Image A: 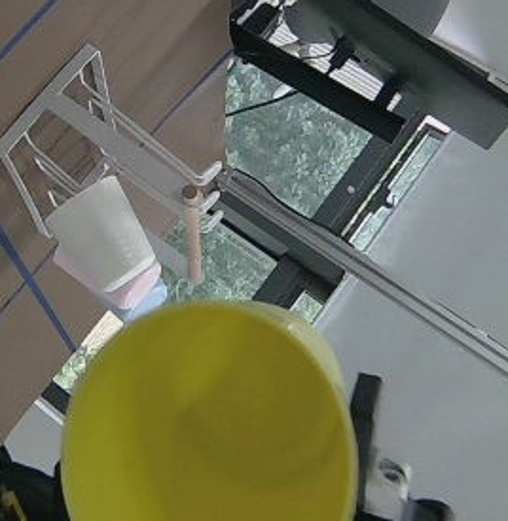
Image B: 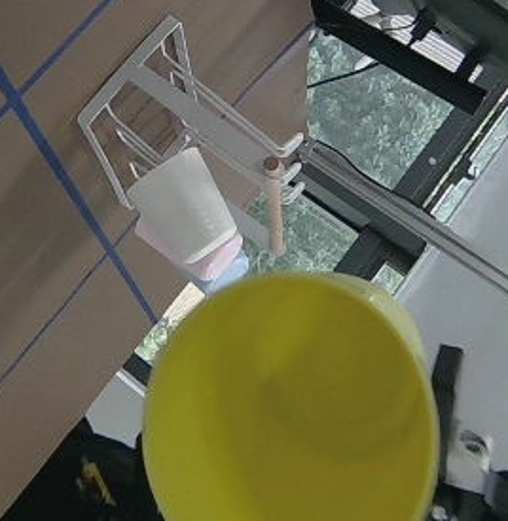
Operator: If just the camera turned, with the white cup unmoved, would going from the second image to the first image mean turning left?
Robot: no
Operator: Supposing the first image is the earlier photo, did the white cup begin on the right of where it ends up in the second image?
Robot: no
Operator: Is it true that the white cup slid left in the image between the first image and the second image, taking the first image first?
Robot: no
